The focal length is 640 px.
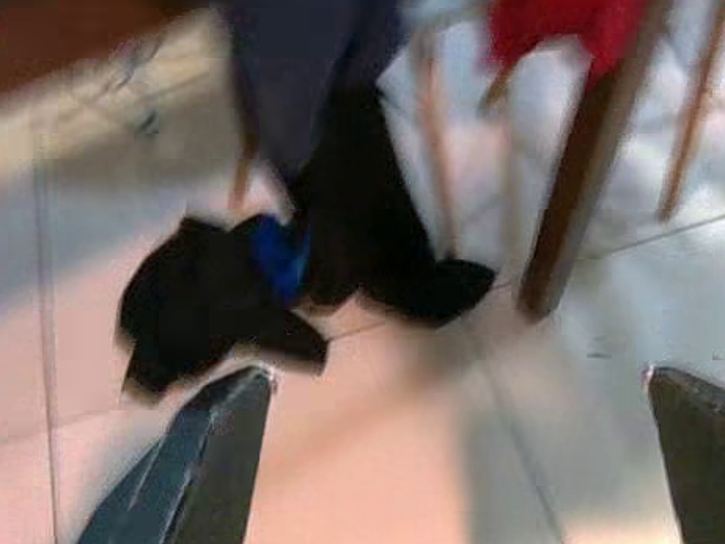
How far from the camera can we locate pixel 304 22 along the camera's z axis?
23.5 cm

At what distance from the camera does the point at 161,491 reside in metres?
0.078

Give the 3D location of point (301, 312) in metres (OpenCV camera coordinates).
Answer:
(-0.086, 0.057, 0.933)

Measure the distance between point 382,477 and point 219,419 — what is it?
0.784 metres

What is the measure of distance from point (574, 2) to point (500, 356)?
0.641 meters

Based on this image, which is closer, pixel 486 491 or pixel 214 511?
pixel 214 511

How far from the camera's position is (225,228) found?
96.8cm

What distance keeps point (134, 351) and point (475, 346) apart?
47.5cm

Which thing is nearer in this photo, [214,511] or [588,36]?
[214,511]

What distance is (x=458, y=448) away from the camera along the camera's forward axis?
840mm

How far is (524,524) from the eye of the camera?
788mm

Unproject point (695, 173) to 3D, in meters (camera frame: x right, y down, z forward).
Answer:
(0.546, -0.162, 1.015)

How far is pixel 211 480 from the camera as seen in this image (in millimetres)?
85

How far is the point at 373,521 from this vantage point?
807 millimetres

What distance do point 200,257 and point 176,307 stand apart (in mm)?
80

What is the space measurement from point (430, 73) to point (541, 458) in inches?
20.21

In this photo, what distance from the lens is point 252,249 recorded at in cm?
94.0

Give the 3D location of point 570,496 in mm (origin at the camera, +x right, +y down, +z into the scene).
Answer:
(265, 286, 798)

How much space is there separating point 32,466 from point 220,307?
319 millimetres

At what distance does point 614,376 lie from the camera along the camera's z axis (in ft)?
2.832

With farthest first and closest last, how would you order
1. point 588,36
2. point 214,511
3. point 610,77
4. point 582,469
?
1. point 582,469
2. point 610,77
3. point 588,36
4. point 214,511

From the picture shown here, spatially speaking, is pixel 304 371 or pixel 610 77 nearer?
pixel 610 77

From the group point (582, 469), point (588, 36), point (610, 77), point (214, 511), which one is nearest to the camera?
point (214, 511)
